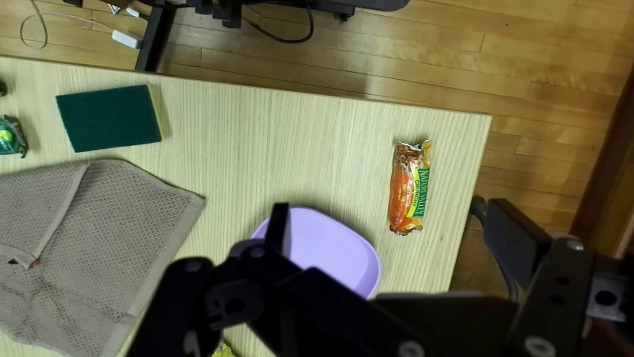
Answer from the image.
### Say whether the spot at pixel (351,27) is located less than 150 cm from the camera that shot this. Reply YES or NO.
YES

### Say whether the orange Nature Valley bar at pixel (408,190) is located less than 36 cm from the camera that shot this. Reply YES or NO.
NO

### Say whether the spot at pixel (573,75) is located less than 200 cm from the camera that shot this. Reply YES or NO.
YES

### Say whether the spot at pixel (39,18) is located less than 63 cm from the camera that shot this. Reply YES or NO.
NO

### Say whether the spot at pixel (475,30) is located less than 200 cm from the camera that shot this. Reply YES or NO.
YES

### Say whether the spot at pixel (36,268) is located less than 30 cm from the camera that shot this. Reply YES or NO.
NO

